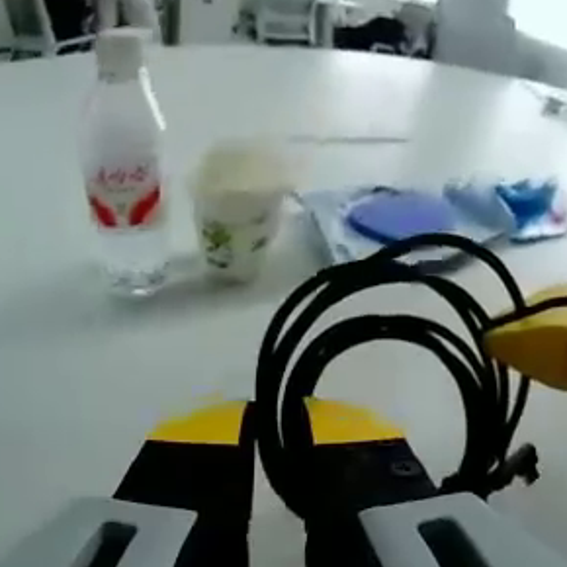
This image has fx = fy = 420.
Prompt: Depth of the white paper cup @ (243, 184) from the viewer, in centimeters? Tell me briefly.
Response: The distance between the lens and the white paper cup @ (243, 184) is 27.4 centimeters.

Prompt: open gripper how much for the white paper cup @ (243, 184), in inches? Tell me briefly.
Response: The estimated width of the white paper cup @ (243, 184) is 2.4 inches.

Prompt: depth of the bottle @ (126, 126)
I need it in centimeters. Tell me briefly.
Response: The camera is separated from the bottle @ (126, 126) by 21.9 centimeters.

